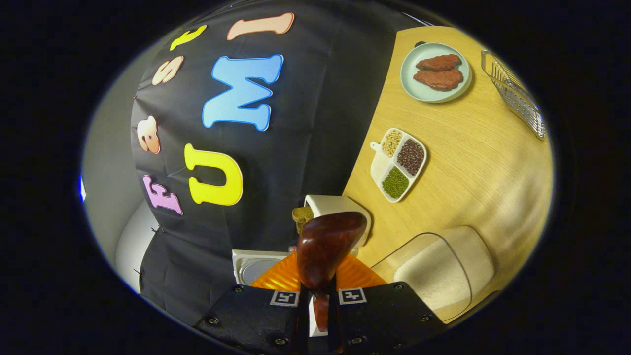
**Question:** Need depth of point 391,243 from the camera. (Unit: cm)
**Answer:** 31.3 cm

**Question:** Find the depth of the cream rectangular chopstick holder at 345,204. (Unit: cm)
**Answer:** 43.8 cm

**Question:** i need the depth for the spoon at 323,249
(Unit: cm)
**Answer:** 7.3 cm

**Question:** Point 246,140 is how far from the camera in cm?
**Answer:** 54.9 cm

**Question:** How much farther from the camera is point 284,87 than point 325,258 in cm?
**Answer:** 38.3 cm

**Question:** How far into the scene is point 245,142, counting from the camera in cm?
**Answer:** 55.3 cm

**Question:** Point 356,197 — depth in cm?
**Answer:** 51.9 cm

